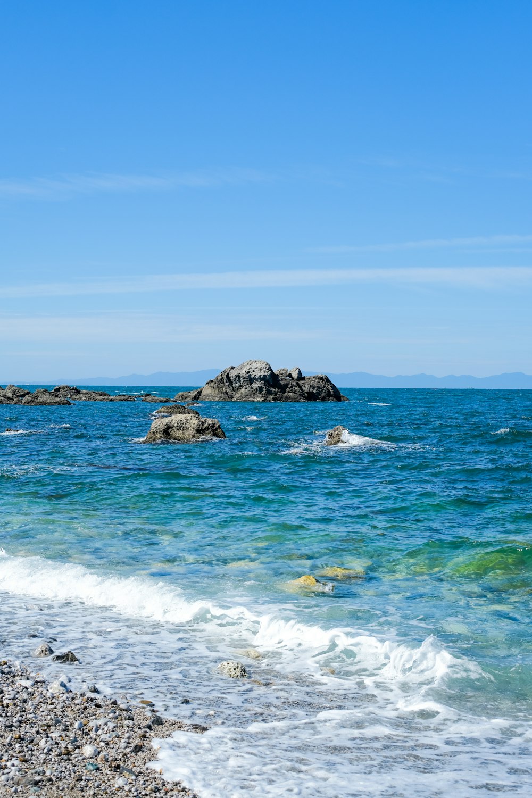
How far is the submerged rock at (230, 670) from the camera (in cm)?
745.3
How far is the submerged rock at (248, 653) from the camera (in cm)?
818.0
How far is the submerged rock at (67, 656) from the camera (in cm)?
768.4
